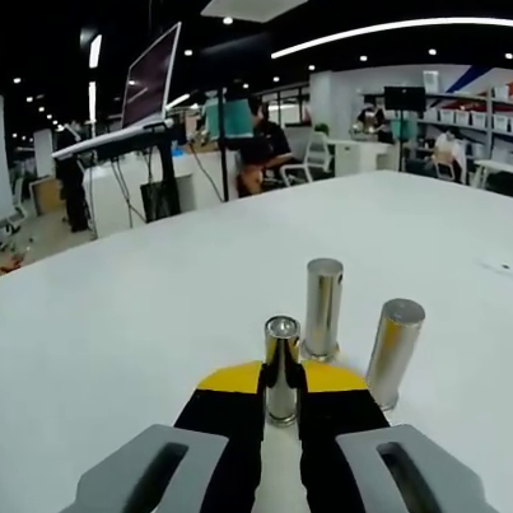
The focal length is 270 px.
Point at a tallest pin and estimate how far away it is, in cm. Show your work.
Pixel: (322, 306)
Opposite edges: (305, 308), (338, 310)
Span in the image = sqrt((338 - 305)**2 + (310 - 308)**2) = 33 px
Actual span ~ 1.9 cm
Distance = focal length * actual span / span in the image = 270 * 1.9 / 33 = 15.5 cm
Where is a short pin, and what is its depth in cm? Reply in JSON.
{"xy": [281, 359], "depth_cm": 10.3}
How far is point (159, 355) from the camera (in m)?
0.163
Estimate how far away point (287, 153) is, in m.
1.971
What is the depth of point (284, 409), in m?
0.116
